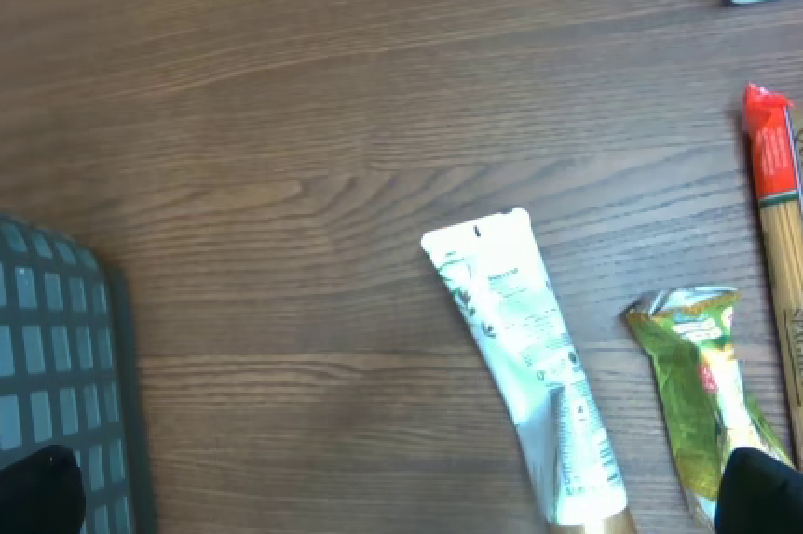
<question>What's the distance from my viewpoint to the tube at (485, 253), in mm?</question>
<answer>372</answer>
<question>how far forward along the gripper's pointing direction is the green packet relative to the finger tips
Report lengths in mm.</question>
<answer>207</answer>
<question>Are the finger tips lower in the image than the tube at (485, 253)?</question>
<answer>yes</answer>
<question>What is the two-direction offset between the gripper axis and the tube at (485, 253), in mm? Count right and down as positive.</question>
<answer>[+59, +84]</answer>
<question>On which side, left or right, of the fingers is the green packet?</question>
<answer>right</answer>
